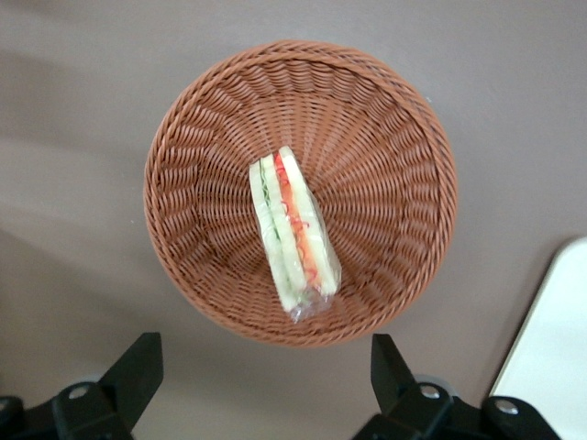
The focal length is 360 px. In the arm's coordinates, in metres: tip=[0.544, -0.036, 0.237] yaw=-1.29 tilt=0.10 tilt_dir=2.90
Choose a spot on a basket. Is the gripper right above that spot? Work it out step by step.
Basket: pixel (368, 141)
Where the gripper would land: (288, 247)
Gap right in the image ~ 0.075 m
Gap up in the image ~ 0.083 m
Image right, in the arm's axes = (cos(yaw), sin(yaw)) = (cos(-1.29), sin(-1.29)) = (0.277, -0.961)
Image up, in the arm's axes = (-sin(yaw), cos(yaw)) = (0.961, 0.277)
Move = gap right * image right + gap up * image up = 0.075 * (0.277, -0.961) + 0.083 * (0.961, 0.277) = (0.101, -0.049) m
Target = tip + move = (0.544, -0.036) + (0.101, -0.049) = (0.645, -0.085) m
Length of the move = sqrt(0.101**2 + (-0.049)**2) = 0.112 m
Lined up (within 0.02 m)? 0.112 >= 0.02, so no
